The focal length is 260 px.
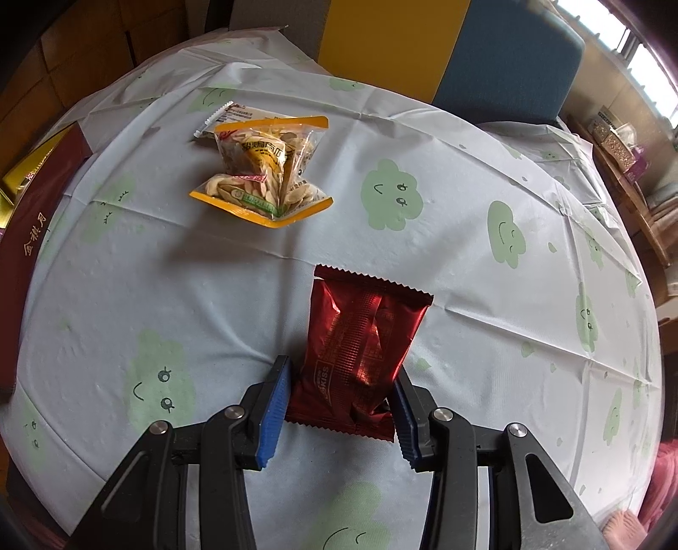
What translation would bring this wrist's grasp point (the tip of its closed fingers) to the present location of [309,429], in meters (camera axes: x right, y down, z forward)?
(-0.014, 0.026, -0.019)

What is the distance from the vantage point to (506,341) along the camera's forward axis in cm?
14.1

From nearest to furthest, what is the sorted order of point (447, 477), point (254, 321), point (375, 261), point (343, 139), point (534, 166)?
point (447, 477), point (254, 321), point (375, 261), point (343, 139), point (534, 166)

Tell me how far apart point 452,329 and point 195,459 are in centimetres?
13.9

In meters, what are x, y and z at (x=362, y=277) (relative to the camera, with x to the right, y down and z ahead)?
(0.011, -0.008, 0.109)

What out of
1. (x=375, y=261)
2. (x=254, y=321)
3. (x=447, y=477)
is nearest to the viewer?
(x=447, y=477)

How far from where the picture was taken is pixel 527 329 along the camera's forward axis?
0.15 metres

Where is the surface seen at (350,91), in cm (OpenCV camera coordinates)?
(1.5, -22.4, 22.1)

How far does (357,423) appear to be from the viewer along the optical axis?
0.10 meters

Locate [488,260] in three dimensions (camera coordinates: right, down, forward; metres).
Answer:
(0.107, -0.025, 0.161)

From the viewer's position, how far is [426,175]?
0.18 meters

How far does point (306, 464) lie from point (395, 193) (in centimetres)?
17.4

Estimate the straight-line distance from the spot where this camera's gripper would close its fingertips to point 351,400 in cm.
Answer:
3.0

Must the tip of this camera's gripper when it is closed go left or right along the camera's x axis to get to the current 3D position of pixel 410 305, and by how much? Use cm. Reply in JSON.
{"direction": "right", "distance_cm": 2.9}

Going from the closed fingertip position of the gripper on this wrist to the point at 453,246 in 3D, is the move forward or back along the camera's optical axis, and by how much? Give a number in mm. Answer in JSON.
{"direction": "forward", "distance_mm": 31}

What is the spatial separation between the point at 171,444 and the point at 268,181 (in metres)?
0.13

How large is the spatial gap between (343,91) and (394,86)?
55.5cm

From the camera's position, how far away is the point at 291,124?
151mm

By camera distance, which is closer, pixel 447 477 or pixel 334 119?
pixel 447 477

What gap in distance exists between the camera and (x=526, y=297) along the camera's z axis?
15.5 centimetres

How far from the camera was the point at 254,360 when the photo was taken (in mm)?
119

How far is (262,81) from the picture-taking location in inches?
8.36

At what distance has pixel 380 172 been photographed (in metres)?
0.18

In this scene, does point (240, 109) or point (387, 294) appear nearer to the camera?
point (387, 294)

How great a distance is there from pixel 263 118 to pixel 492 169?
0.706ft

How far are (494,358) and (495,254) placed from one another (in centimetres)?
7.7
